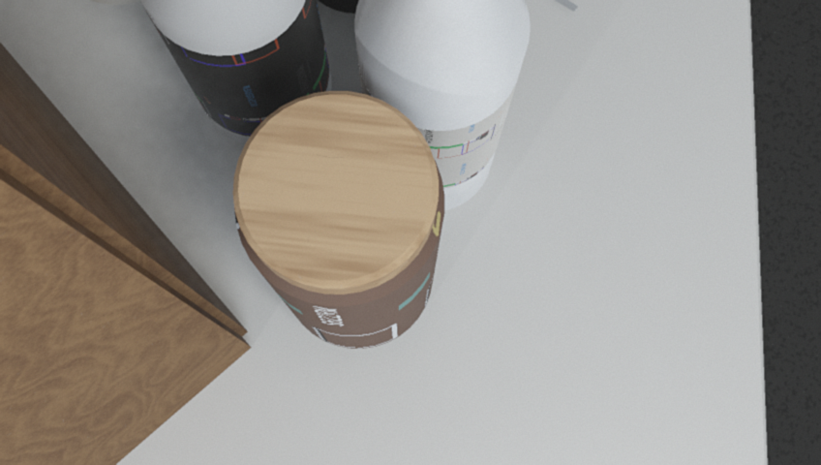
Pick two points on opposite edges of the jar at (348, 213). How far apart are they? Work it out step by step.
Real size ~ 6.8 cm
Edge pixels: (267, 280), (429, 148)
Size in pixels = sqrt((429 - 267)**2 + (280 - 148)**2) = 209 px
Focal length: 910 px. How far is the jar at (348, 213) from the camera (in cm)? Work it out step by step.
Distance from the camera = focal length * real size / size in pixels = 910 * 6.8 / 209 = 29.6 cm
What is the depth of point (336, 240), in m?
0.278
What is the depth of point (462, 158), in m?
0.362
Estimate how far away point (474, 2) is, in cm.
26.6
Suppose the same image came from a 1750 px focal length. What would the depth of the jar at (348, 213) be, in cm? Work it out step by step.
Distance from the camera = focal length * real size / size in pixels = 1750 * 6.8 / 209 = 56.9 cm
